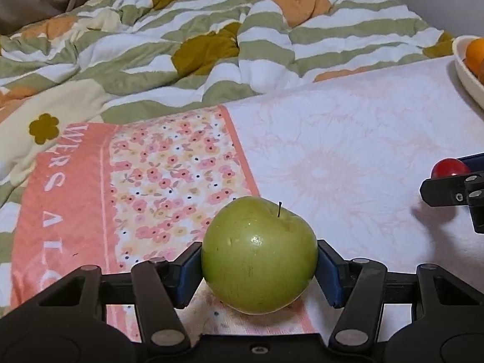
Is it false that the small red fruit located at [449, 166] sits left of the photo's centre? Yes.
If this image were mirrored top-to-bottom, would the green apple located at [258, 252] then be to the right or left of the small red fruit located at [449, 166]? Left.
